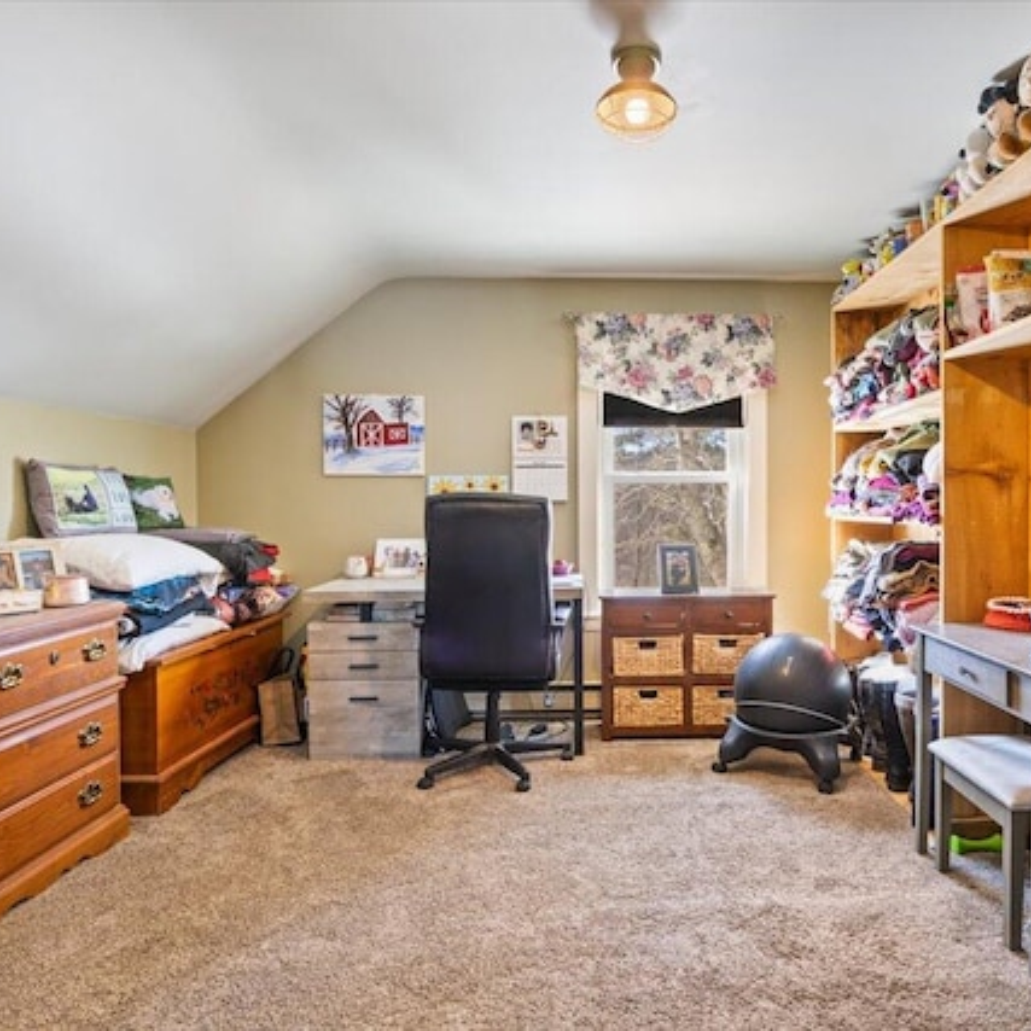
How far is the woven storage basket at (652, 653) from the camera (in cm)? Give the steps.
Opposite edges: (611, 657), (684, 655)
Physical size ≈ 34.3 cm
Size in pixels = sqrt((684 - 611)^2 + (657 - 655)^2) = 73 px
Focal length ≈ 800 px
Distance = focal length * physical size / size in pixels = 800 * 34.3 / 73 = 375.9 cm
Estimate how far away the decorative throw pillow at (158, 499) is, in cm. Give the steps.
Opposite edges: (124, 475), (185, 525)
Physical size ≈ 36.8 cm
Size in pixels = sqrt((185 - 124)^2 + (525 - 475)^2) = 79 px
Distance = focal length * physical size / size in pixels = 800 * 36.8 / 79 = 372.7 cm
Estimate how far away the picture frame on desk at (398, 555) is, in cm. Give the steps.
Opposite edges: (372, 557), (424, 557)
Physical size ≈ 27.6 cm
Size in pixels = 424 - 372 = 52 px
Distance = focal length * physical size / size in pixels = 800 * 27.6 / 52 = 424.6 cm
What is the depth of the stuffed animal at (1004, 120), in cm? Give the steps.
Opposite edges: (992, 84), (1010, 162)
Physical size ≈ 22.7 cm
Size in pixels = sqrt((1010 - 992)^2 + (162 - 84)^2) = 80 px
Distance = focal length * physical size / size in pixels = 800 * 22.7 / 80 = 227.0 cm
